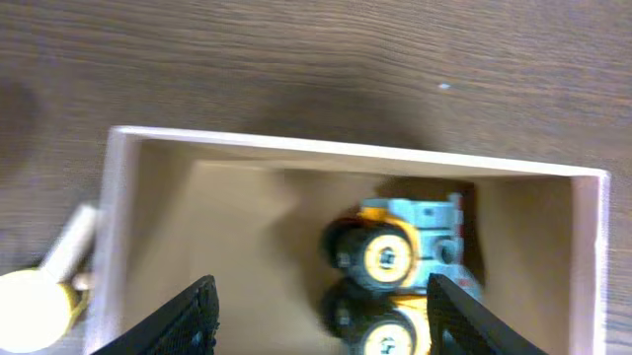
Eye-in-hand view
The white cylinder sits 7.7 in from the camera.
To be in line with the white cylinder, the fingertips should slide 5.9 in left.
